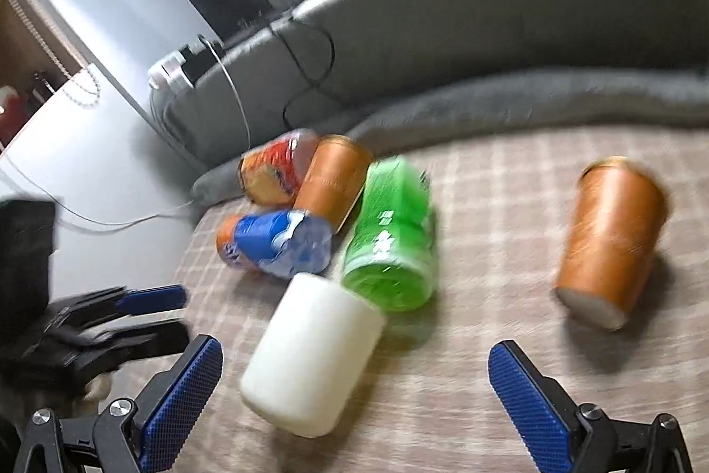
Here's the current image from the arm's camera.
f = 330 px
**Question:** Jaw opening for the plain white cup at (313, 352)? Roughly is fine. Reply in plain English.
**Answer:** To fit around the plain white cup at (313, 352), the fingers should spread 7 cm.

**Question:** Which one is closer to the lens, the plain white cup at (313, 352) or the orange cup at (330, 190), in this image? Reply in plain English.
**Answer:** From the camera's viewpoint, the closer of the plain white cup at (313, 352) and the orange cup at (330, 190) is the plain white cup.

